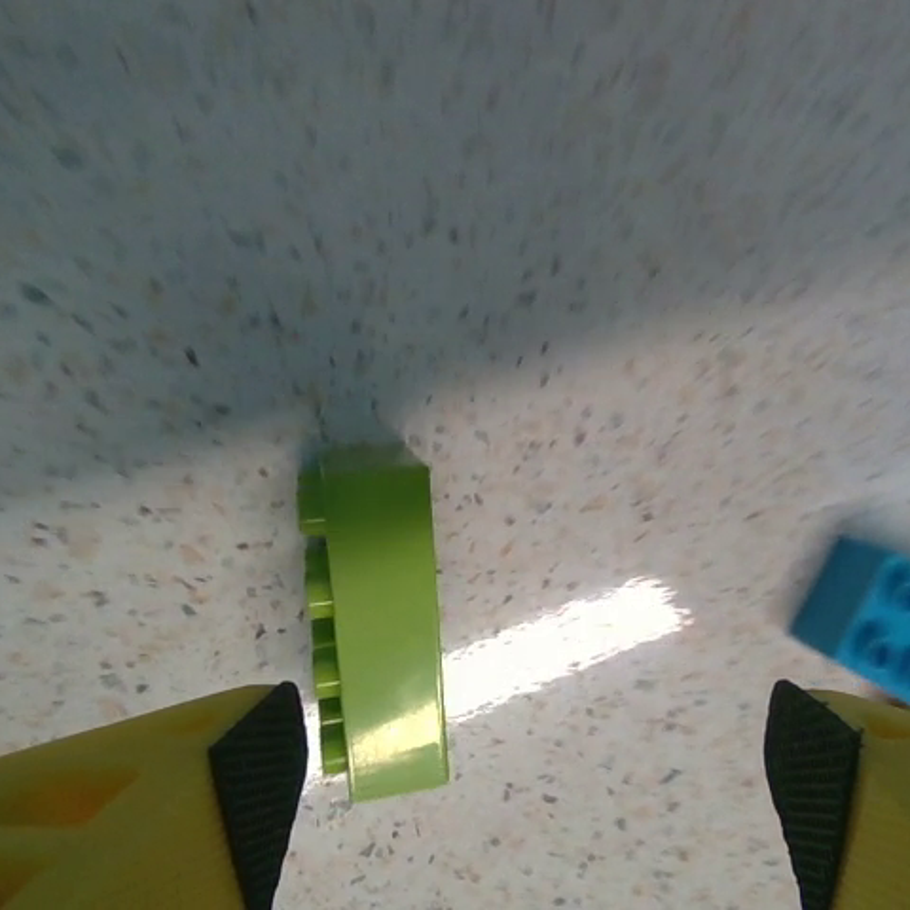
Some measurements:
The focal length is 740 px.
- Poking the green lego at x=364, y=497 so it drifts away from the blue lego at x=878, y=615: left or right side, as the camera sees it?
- right
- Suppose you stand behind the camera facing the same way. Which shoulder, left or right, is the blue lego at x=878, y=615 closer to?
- right
